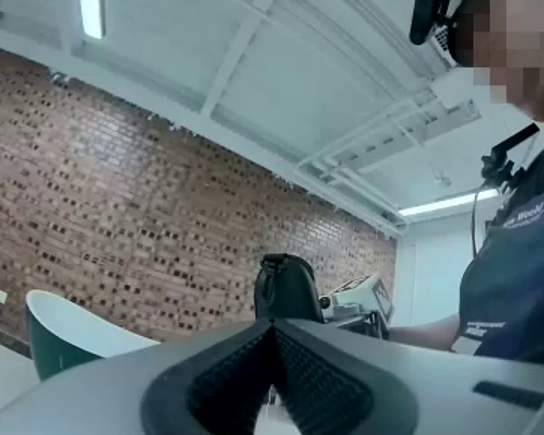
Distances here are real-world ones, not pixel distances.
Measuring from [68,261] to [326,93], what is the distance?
8.806ft

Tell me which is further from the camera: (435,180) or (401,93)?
(435,180)

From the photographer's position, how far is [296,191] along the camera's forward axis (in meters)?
2.725

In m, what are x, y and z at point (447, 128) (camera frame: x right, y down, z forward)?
(1.572, -0.780, 1.655)

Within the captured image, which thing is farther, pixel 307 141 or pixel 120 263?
pixel 307 141

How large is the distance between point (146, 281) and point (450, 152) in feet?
10.651

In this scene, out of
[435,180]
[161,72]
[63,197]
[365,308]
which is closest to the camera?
[365,308]

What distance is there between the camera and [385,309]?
28.3cm

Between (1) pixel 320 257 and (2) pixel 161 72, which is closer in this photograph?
(2) pixel 161 72

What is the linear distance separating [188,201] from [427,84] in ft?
7.386

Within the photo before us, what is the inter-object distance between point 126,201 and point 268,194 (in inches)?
56.70

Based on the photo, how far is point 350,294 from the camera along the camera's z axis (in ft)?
0.995

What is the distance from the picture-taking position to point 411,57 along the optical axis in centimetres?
128.7

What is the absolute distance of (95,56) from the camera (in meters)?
1.737

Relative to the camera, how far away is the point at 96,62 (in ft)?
5.715

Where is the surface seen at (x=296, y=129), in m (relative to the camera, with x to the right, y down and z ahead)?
(0.284, -0.995, 2.448)

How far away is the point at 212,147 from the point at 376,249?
275.7cm

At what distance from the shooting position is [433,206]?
2512 millimetres

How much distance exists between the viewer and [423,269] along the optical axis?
3.128 meters

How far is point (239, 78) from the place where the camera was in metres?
1.928

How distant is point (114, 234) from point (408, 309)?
3.917 m

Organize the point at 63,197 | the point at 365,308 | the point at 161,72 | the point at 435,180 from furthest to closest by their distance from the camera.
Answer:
the point at 435,180 > the point at 161,72 > the point at 63,197 > the point at 365,308

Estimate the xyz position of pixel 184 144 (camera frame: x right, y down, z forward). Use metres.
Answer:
(-0.885, -0.731, 2.122)
